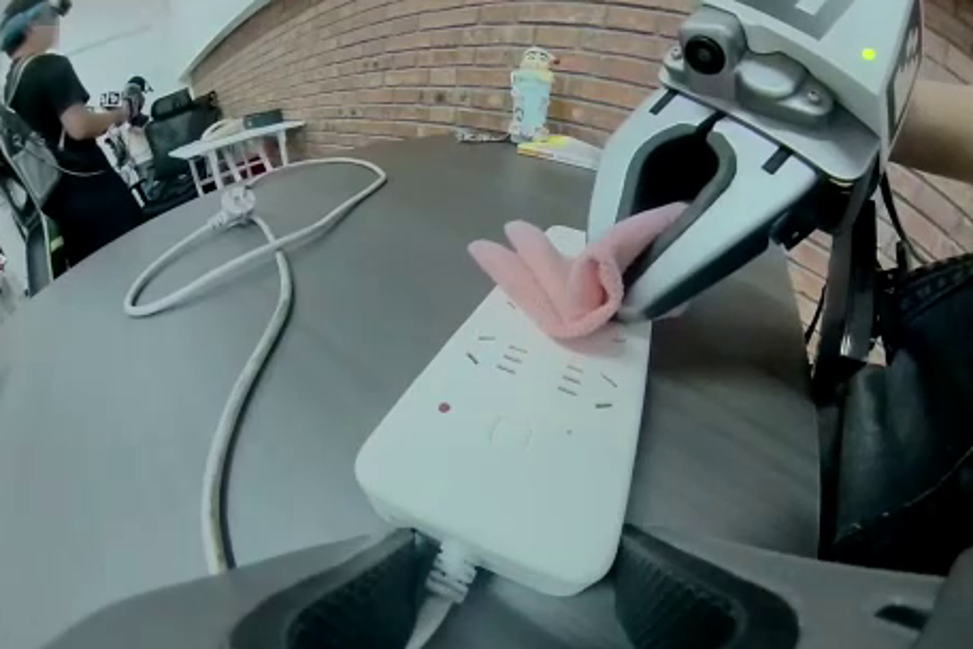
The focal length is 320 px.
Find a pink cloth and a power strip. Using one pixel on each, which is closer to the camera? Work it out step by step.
Pink cloth: at (569, 296), depth: about 13.5 cm
Power strip: at (503, 456), depth: about 10.2 cm
Depths: 10.2 < 13.5
Answer: power strip
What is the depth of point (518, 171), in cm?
46.2
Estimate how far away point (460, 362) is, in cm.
12.8
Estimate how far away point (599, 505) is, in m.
0.09
